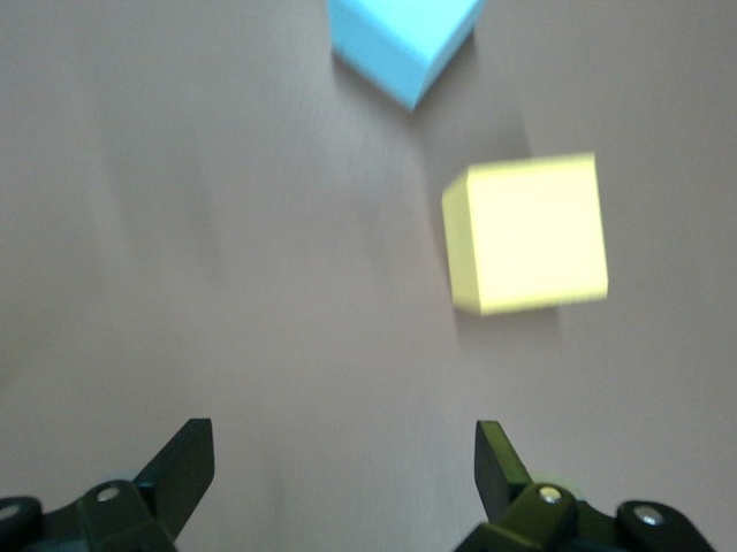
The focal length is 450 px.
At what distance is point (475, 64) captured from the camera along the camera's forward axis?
26.1 centimetres

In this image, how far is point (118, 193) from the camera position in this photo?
255 millimetres

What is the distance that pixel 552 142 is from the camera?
26.4 cm

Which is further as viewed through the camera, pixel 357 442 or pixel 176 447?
pixel 357 442

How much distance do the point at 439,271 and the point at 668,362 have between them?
152mm

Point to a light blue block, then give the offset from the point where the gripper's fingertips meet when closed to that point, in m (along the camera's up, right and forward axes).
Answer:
[403, 41], offset (0.174, 0.025, 0.043)

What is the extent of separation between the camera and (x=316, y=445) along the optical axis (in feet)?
0.864

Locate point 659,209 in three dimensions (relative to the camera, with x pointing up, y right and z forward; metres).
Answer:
(0.043, 0.174, 0.268)

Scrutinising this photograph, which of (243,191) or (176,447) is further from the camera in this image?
(243,191)

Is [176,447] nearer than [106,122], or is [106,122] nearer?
[176,447]

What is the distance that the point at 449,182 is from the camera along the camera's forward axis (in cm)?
26.3

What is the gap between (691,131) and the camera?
267 mm

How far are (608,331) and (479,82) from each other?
0.168 meters

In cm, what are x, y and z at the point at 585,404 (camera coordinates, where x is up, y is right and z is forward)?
(-7.5, 13.0, 26.9)

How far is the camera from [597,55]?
264 millimetres

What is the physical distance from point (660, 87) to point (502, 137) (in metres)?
0.101

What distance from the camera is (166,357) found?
0.848ft

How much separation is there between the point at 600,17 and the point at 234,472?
1.137 feet

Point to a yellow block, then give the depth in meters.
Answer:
[530,235], 0.209 meters
